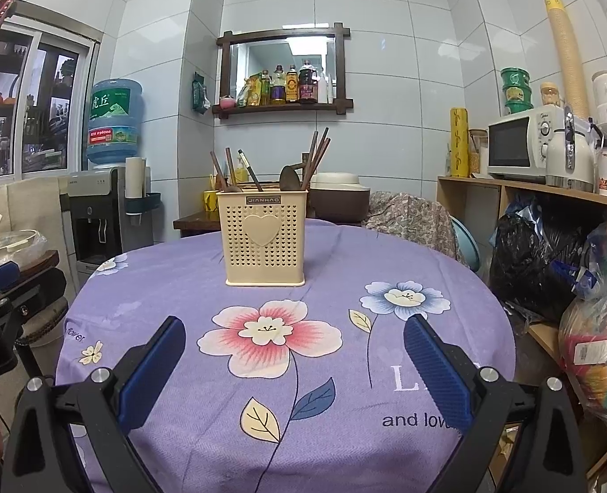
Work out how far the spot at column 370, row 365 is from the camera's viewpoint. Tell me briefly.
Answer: Depth: 25.3 centimeters.
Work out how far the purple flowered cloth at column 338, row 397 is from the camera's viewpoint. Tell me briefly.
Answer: Depth: 21.3 centimeters.
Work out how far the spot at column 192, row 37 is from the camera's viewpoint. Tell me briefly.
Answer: Depth: 99.2 centimeters.
